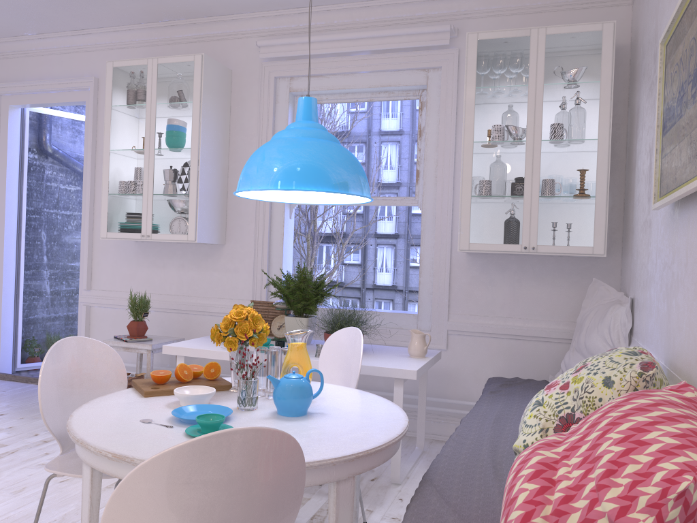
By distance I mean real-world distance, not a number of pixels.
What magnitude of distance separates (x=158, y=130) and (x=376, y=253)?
3.86 m

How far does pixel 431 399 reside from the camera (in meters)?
3.99

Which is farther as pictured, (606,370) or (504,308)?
(504,308)

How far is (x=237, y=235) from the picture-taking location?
4.52m

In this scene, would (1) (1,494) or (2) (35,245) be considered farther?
(2) (35,245)

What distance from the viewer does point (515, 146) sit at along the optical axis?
3.51 m

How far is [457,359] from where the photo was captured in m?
4.00

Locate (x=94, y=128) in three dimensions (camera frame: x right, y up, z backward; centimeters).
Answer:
(-206, 108, -491)

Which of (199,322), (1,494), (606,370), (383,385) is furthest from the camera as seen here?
(199,322)

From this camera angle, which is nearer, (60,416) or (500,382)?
(60,416)

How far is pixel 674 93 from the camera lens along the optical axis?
1.92 meters

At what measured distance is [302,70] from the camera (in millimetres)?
4357

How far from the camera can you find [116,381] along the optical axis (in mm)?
2386

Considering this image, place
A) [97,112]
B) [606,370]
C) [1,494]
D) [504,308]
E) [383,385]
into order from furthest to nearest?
[97,112] → [383,385] → [504,308] → [1,494] → [606,370]

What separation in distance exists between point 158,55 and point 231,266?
178 centimetres

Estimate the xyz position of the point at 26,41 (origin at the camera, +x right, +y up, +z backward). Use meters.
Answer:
(-2.74, 1.86, -5.13)

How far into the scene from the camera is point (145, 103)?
4312 millimetres

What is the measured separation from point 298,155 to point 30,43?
410 cm

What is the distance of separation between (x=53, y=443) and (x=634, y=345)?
329 cm

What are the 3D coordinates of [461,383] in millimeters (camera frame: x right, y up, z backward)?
(749, -803, -3989)

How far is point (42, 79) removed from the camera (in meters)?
5.11

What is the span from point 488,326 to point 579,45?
1.76 metres

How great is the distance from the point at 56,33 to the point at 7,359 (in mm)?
2852
